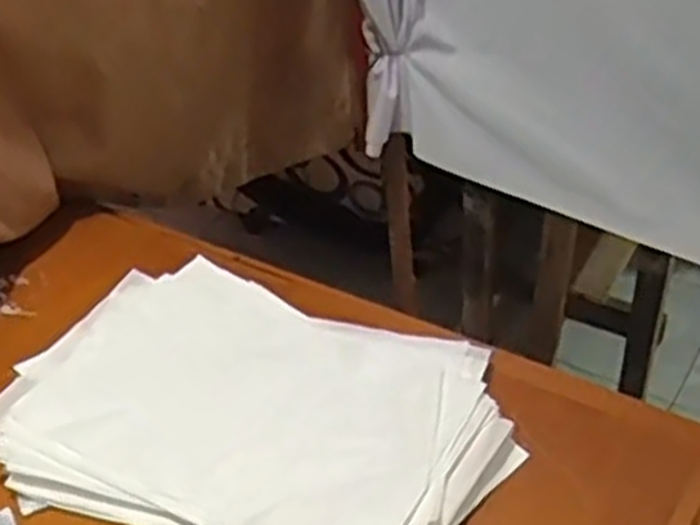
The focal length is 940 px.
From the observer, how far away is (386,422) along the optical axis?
2.552 feet

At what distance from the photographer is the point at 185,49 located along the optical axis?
108.8 cm

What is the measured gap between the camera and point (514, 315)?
1918mm

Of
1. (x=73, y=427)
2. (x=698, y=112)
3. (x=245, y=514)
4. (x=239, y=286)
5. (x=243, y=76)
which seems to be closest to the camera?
(x=245, y=514)

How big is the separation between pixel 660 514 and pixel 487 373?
0.632ft

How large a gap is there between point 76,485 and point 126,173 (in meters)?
0.434

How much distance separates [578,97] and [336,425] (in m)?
0.537

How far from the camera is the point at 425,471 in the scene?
730mm

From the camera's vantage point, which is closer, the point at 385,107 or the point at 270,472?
the point at 270,472

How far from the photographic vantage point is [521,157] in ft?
3.769

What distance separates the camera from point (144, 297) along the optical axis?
904mm

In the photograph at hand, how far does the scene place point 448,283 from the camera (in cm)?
215.5

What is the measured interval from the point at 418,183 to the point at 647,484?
1262 millimetres

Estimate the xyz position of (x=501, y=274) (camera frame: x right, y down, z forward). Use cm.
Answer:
(29.9, 2.5, 184.8)

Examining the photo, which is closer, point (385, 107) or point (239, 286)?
point (239, 286)

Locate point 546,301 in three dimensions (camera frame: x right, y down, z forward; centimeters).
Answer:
(38.9, 7.8, 183.9)

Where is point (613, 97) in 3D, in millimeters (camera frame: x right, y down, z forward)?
(303, -188, 1087)

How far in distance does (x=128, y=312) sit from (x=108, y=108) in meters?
0.260

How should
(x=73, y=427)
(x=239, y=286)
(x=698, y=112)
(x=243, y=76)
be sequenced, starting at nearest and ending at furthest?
(x=73, y=427) < (x=239, y=286) < (x=698, y=112) < (x=243, y=76)

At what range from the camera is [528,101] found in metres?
1.186

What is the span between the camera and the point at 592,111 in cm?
110.0

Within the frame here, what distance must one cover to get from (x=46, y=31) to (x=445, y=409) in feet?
1.748
